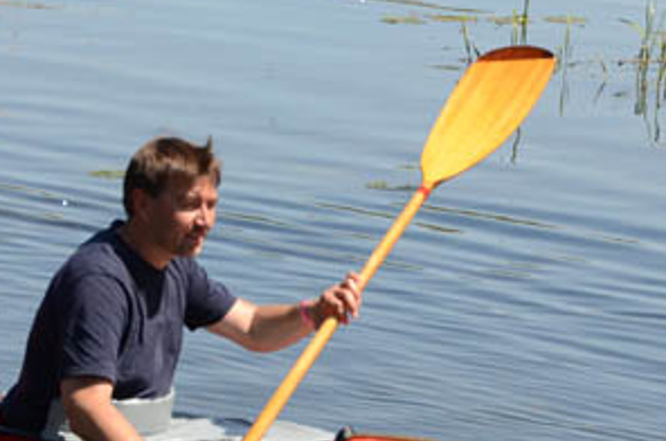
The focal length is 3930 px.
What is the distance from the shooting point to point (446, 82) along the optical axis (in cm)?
2421

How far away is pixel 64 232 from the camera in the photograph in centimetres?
1684

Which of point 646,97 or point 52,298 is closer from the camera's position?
point 52,298

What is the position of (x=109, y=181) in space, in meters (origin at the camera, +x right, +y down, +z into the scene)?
(-1.06, -0.19, 18.56)

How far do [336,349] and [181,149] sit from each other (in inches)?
197

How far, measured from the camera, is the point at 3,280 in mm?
15549

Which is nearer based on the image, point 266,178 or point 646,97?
point 266,178

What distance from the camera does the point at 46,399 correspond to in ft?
34.9

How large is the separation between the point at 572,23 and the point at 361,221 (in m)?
9.97

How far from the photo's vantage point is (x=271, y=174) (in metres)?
19.3

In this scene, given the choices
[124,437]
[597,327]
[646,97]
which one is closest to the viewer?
[124,437]

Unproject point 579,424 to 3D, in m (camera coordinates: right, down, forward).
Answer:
(0.82, 0.68, 13.16)

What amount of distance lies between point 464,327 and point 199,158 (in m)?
5.47

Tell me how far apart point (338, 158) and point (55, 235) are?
3.73 meters

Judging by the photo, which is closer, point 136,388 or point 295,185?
point 136,388

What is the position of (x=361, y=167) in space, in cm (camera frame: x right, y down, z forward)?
(14, -27, 1991)

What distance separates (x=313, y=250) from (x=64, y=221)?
1150mm

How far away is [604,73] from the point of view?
25096 mm

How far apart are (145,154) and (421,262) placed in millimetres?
7248

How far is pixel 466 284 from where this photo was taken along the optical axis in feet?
53.4

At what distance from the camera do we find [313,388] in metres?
13.9

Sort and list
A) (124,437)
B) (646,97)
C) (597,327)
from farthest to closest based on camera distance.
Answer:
(646,97) > (597,327) > (124,437)

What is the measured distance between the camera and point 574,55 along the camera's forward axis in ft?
84.6
